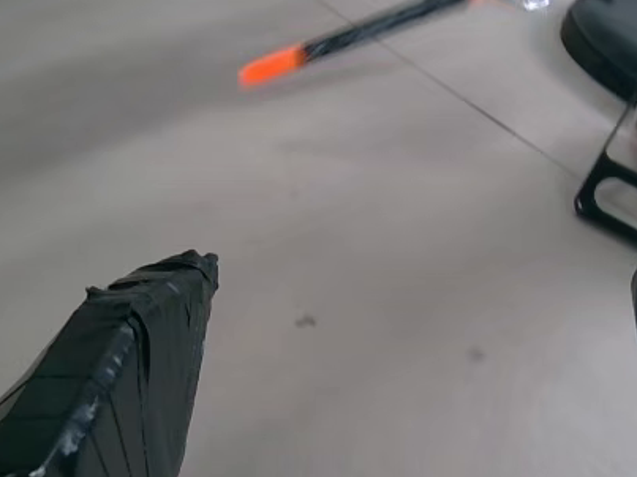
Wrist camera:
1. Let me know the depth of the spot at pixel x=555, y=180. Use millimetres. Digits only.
370
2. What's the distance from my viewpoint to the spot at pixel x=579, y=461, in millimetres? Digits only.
239
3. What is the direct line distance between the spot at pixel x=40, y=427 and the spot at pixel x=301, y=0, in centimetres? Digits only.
45.7
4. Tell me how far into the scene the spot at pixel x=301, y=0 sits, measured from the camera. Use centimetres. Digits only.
47.1
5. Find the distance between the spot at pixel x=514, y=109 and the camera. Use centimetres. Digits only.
41.5
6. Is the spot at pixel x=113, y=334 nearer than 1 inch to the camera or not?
no
